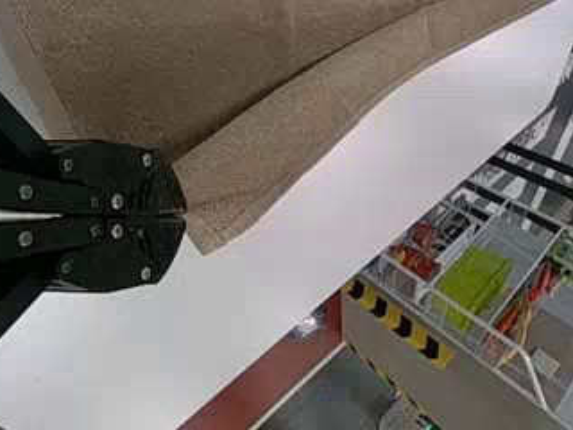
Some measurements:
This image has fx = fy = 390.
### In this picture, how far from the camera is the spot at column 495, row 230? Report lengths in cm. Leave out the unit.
216.8

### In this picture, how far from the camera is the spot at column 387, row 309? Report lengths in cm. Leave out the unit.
232.7

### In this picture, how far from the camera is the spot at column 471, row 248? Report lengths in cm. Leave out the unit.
175.8

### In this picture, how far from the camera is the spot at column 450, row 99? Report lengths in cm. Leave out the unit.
61.6

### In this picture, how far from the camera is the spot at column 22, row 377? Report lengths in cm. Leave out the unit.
34.2

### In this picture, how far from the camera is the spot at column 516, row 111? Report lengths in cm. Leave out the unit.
84.1

